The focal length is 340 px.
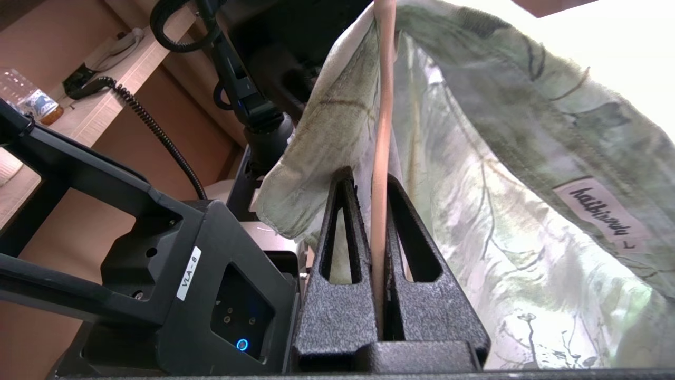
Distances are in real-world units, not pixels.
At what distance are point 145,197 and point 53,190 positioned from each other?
0.189ft

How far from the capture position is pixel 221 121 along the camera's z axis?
185.2 centimetres

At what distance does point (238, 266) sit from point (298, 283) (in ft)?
0.643

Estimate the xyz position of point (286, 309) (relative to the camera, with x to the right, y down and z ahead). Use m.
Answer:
(-0.073, 0.161, 0.463)

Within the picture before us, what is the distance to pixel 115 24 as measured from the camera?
1454 mm

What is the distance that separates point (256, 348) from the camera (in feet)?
1.388

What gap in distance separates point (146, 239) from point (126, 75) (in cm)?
104.8

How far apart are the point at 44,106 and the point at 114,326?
1122 millimetres

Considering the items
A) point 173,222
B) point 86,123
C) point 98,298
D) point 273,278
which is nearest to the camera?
point 98,298

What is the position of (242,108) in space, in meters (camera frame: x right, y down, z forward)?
(-0.154, -0.131, 0.536)

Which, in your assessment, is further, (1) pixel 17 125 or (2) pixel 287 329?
(2) pixel 287 329

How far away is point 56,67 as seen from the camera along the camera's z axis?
127.2 cm

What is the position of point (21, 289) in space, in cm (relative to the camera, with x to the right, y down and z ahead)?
(-17.8, 5.5, 18.8)

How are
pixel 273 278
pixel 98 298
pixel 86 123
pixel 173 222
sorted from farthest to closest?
pixel 86 123
pixel 273 278
pixel 173 222
pixel 98 298

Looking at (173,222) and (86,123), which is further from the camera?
(86,123)

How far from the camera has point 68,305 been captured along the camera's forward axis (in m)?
0.202

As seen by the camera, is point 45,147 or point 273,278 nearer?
point 45,147

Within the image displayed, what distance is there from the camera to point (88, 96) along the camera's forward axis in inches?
42.26

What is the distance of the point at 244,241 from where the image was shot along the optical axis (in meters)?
0.353

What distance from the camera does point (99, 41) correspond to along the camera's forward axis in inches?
55.16

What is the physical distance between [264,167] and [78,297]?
445mm

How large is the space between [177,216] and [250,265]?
113 mm

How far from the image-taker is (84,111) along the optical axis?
98.0cm
